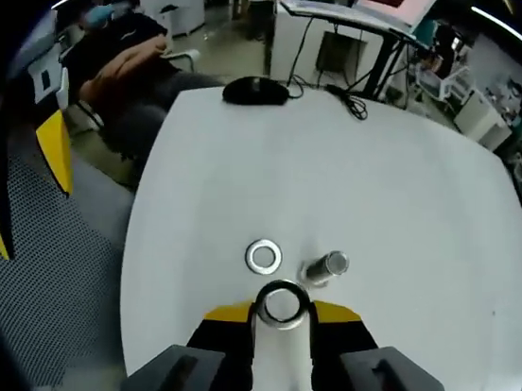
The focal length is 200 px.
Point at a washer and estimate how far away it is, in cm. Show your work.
Pixel: (261, 243)
Endpoints: (246, 256), (281, 256)
Apparent size = 281 − 246 = 35 px
Actual size ≈ 3.5 cm
Depth = focal length × actual size / apparent size = 200 × 3.5 / 35 = 20.0 cm
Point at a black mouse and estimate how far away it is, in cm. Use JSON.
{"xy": [251, 91], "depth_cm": 28.4}
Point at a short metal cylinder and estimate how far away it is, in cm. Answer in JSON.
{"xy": [329, 266], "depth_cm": 13.1}
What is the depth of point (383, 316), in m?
0.179
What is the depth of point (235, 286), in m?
0.183
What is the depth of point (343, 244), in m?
0.212
